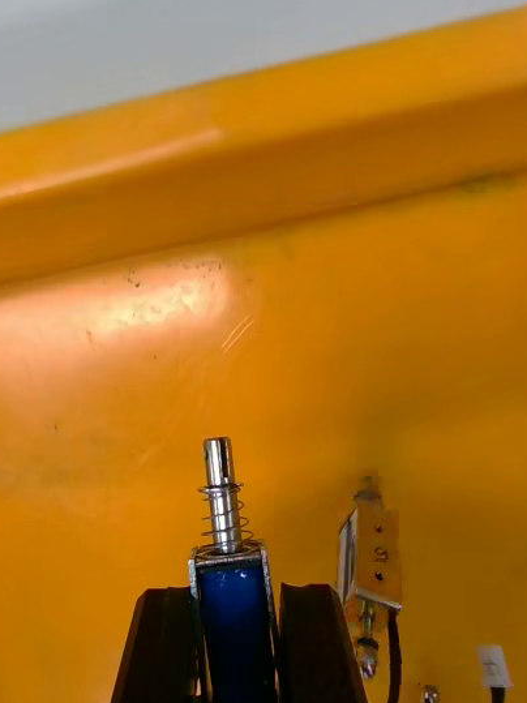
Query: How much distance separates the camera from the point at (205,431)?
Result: ~0.175 m
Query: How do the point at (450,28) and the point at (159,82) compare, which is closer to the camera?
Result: The point at (450,28)
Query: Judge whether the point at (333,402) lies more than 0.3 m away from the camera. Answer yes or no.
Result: No
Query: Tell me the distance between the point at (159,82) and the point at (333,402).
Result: ~0.124 m
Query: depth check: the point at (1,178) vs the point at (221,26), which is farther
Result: The point at (221,26)
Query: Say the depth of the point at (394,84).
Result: ~0.105 m
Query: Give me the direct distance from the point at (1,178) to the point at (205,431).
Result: ~0.101 m
